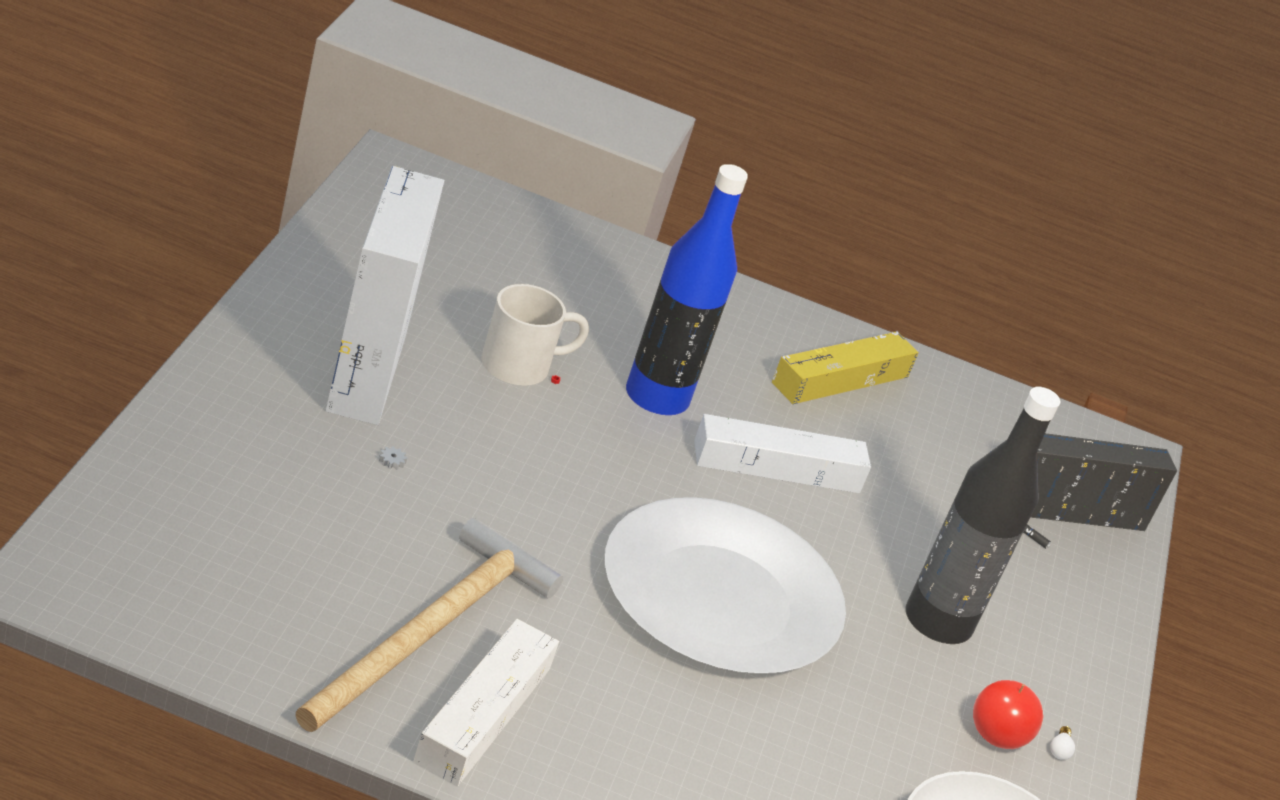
<question>Give the 3D distance separating the box @ x=1101, y=482 and the plate @ x=725, y=585. (in centimeters) Just the number.</question>
<answer>49</answer>
<question>Could you estimate how far the plate @ x=725, y=585 is from the camera? (in centimeters) Just the number.</question>
<answer>223</answer>
<question>For this image, determine the depth of the box @ x=1101, y=482. (in centimeters) Just the number.</question>
<answer>244</answer>
<question>Is point x=704, y=71 farther from the camera than point x=115, y=334, or is it the other way around?</question>
<answer>point x=704, y=71</answer>
<question>Which of point x=245, y=19 and point x=358, y=28 is the camera farther from?</question>
<answer>point x=245, y=19</answer>
<question>Guess how far point x=229, y=11 is from the lens. (in centimeters) Just the number.</question>
<answer>462</answer>
